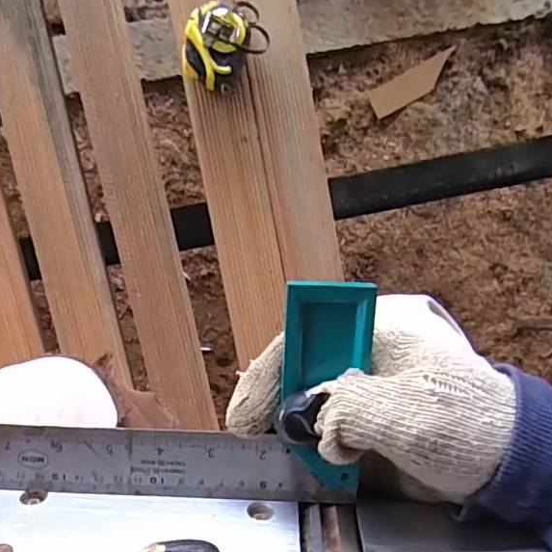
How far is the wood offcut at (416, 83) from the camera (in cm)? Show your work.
Edges: (367, 98), (455, 47)
Actual span ≈ 30.8 cm
Apparent span = √((455 - 367)² + (98 - 47)²) = 102 px
Focal length ≈ 550 px
Depth = focal length · actual span / apparent span = 550 · 30.8 / 102 = 166.1 cm
